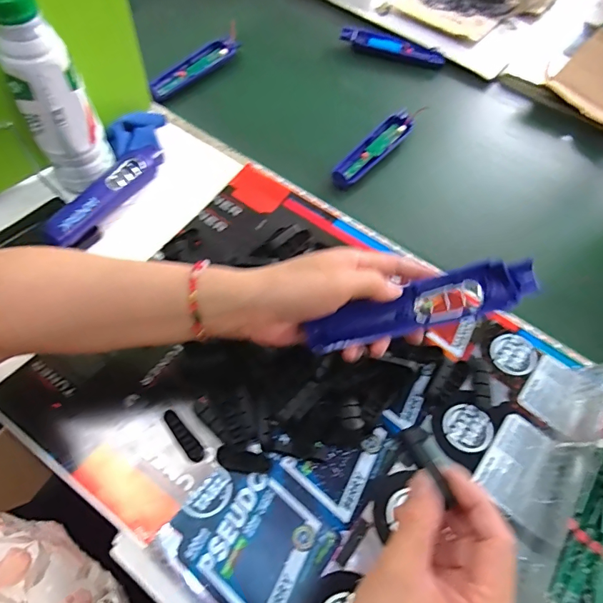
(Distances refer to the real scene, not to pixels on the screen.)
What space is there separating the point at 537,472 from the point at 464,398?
8.3cm

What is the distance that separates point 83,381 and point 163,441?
0.321 feet

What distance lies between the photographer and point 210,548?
332 mm

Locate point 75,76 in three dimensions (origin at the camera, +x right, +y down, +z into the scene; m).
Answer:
(-0.212, -0.211, 0.405)

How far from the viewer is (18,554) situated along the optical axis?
0.782 feet

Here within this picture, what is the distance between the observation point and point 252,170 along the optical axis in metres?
0.52

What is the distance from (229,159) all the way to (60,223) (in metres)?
0.22

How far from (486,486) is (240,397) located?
22.9 centimetres

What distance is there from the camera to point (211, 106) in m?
0.65

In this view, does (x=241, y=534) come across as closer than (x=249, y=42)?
Yes

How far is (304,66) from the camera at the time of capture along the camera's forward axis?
699mm

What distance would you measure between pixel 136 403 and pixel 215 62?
1.696ft

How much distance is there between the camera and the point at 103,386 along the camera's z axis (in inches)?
15.51

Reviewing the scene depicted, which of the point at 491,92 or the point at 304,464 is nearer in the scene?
the point at 304,464

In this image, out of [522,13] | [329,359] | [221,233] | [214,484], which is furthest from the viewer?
[522,13]

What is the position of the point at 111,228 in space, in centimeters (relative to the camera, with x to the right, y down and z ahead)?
(-21.7, -8.4, 49.5)

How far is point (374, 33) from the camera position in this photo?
728 millimetres

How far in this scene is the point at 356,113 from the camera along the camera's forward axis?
724 millimetres

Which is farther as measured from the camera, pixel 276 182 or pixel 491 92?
pixel 491 92

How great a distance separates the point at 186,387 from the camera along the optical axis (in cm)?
39.4

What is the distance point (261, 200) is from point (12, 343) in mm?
297

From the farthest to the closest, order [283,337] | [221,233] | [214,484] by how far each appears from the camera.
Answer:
[221,233] > [214,484] > [283,337]

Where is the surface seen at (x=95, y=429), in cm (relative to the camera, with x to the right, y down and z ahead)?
(-17.8, 11.1, 37.3)
